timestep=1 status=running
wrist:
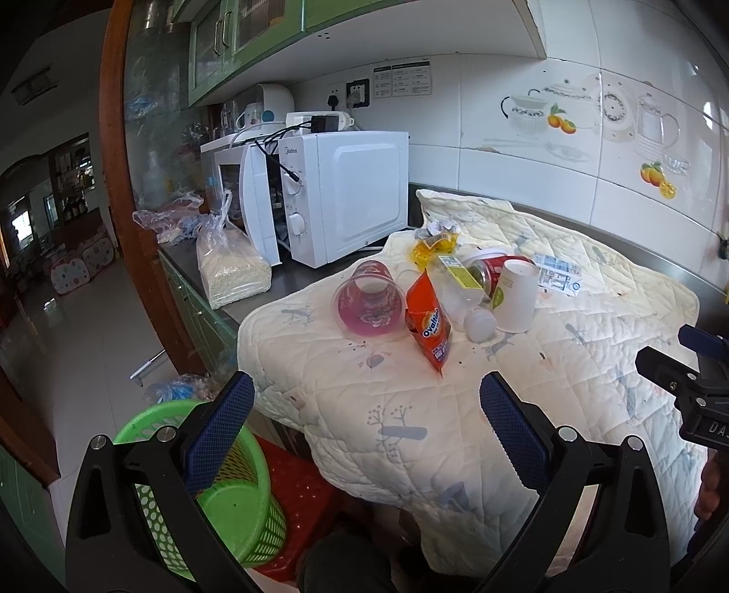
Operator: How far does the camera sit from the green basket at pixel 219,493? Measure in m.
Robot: 0.364
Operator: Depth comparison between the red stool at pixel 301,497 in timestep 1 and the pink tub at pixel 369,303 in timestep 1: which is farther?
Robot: red stool
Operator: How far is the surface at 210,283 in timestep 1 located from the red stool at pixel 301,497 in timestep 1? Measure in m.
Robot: 0.429
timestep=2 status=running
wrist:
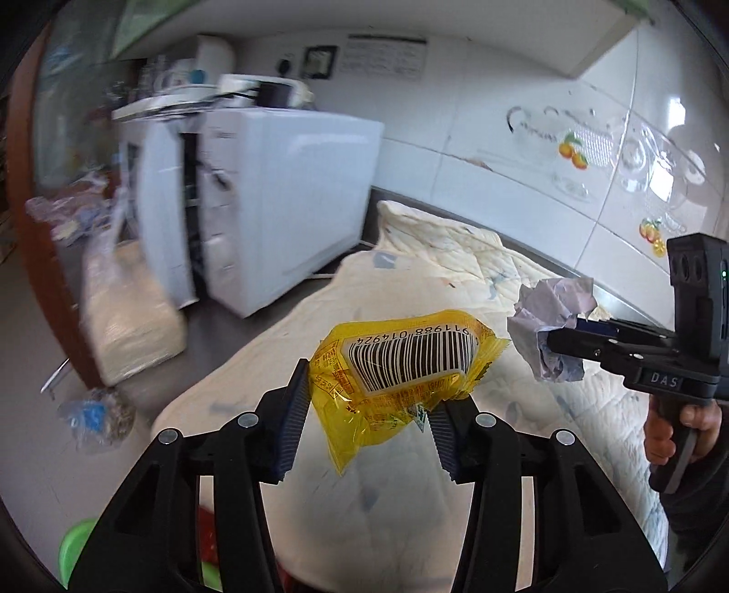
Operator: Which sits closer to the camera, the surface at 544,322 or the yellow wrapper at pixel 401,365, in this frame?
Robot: yellow wrapper at pixel 401,365
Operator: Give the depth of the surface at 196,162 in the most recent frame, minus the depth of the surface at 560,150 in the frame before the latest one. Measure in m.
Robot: -0.189
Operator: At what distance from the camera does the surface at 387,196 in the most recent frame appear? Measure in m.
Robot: 0.525
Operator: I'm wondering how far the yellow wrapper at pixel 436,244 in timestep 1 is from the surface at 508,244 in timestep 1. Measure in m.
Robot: 0.221
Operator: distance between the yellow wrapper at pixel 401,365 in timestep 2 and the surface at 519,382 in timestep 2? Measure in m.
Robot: 0.327
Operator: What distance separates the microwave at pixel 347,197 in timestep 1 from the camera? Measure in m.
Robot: 0.492
